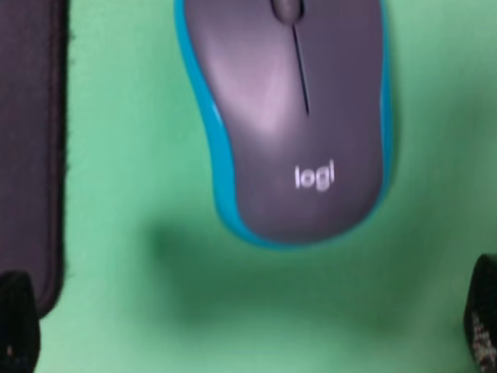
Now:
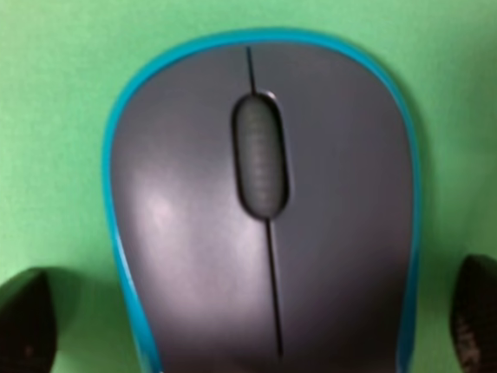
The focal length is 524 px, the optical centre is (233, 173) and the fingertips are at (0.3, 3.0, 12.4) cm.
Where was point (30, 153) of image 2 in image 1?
[118, 25]
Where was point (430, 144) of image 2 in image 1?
[392, 9]
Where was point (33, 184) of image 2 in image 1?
[121, 47]
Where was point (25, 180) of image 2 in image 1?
[115, 45]
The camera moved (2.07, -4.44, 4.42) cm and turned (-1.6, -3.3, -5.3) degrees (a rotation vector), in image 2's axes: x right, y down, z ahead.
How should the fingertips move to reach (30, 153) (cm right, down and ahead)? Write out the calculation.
In image 1: (118, 25)
Lens distortion: small
With the camera's turn undone = (118, 25) rotated by (1.6, 3.3, 5.3) degrees = (163, 2)
Shift in y = 2 - 153 = -151 px
Pixels from centre = 2 - 173 = -171 px
Depth = (focal length * move down - pixels from centre * move ahead) / shift = (524 * (-4.44) - (-171) * 4.42) / (-151) = (-2326.56 - (-755.82)) / (-151) = -1570.74 / (-151) = 10.4 cm
Right of the camera = (x - centre x) * depth / focal length = (30 - 233) * 10.4 / 524 = -4.0 cm
Down from the camera = (y - centre y) * depth / focal length = (153 - 173) * 10.4 / 524 = -0.4 cm
From the fingertips = (right, down, depth) - fingertips = (-4.0, -0.4, 10.4) - (0.3, 3.0, 12.4) = (-4.3, -3.4, -2.0) cm
Would closing now pinch that exact spot? no
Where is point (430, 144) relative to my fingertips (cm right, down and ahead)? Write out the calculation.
In image 1: (392, 9)
Lens distortion: small
With the camera's turn undone = (392, 9) rotated by (1.6, 3.3, 5.3) degrees = (443, 7)
Shift in y = 7 - 144 = -137 px
Pixels from centre = 7 - 173 = -166 px
Depth = (focal length * move down - pixels from centre * move ahead) / shift = (524 * (-4.44) - (-166) * 4.42) / (-137) = (-2326.56 - (-733.72)) / (-137) = -1592.84 / (-137) = 11.6 cm
Right of the camera = (x - centre x) * depth / focal length = (430 - 233) * 11.6 / 524 = 4.4 cm
Down from the camera = (y - centre y) * depth / focal length = (144 - 173) * 11.6 / 524 = -0.6 cm
From the fingertips = (right, down, depth) - fingertips = (4.4, -0.6, 11.6) - (0.3, 3.0, 12.4) = (4.1, -3.6, -0.8) cm
Would closing now pinch that exact spot? no
